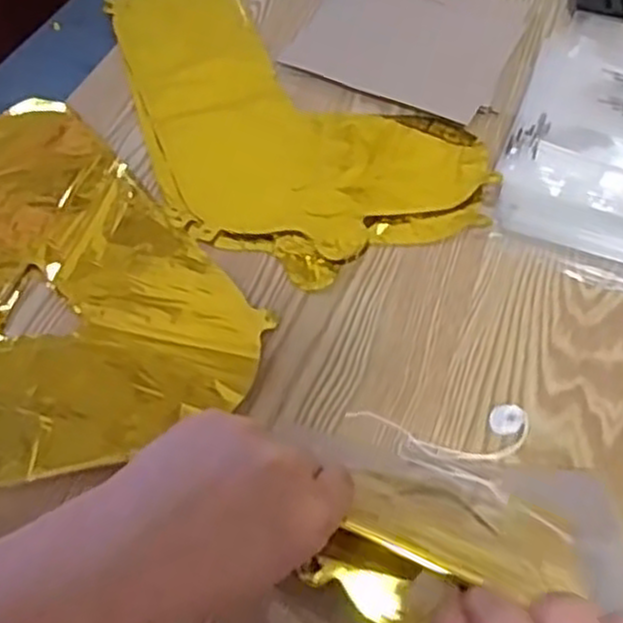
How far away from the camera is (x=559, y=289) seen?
0.572 metres

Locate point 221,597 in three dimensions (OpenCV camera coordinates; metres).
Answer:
(-0.033, 0.097, 0.304)

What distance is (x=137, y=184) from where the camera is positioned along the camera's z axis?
0.621 metres

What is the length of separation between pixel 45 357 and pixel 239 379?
0.138 m

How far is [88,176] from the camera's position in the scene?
0.624 meters

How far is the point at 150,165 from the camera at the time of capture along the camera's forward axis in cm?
63.7

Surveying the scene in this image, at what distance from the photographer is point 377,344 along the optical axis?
548mm

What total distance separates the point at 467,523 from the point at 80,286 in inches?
12.55

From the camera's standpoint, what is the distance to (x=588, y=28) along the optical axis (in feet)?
2.349

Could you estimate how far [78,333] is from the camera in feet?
1.803

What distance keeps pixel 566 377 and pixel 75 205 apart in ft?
1.276

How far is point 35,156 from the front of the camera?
652 mm

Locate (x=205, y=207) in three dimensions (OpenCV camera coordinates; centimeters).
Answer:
(-8.6, -8.7, 60.8)

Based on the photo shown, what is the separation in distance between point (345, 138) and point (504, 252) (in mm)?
170

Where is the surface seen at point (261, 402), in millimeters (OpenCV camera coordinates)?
(-33, 53, 521)

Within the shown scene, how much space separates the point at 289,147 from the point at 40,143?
0.227m

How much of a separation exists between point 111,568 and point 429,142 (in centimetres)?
45.3

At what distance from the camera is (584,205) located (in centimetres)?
59.8
